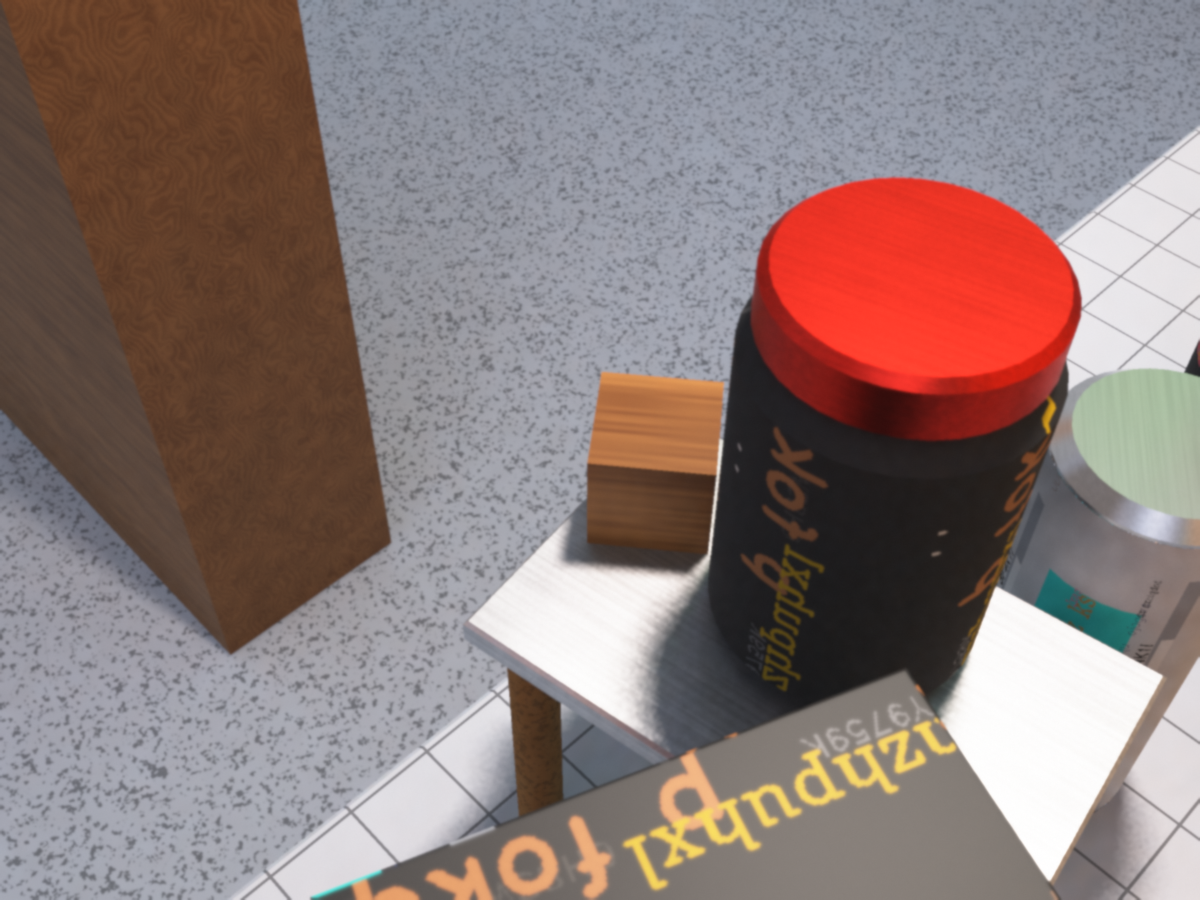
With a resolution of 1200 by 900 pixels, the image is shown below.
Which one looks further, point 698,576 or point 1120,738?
point 698,576

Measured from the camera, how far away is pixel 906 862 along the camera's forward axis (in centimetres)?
18.1

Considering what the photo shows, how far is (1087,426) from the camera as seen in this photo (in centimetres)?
30.6

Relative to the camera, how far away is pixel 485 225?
174.9cm

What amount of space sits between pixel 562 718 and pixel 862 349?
21.5cm

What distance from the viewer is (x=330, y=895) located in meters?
0.177

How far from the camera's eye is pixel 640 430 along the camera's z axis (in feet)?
1.016

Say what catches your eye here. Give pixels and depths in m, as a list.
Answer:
- jar (884,430): 0.229 m

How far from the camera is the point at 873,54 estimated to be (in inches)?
79.34

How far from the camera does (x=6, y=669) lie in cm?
130.6

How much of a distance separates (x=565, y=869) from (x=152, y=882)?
1101mm

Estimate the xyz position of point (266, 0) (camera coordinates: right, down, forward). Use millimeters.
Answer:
(-226, -304, 930)

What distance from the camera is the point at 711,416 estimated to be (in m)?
0.313

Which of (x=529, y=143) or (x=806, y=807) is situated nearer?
(x=806, y=807)

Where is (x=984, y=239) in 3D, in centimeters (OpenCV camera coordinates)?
(6.8, -3.7, 24.3)

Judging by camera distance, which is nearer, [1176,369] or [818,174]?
[1176,369]

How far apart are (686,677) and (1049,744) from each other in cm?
7.8

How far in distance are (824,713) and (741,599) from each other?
88 millimetres
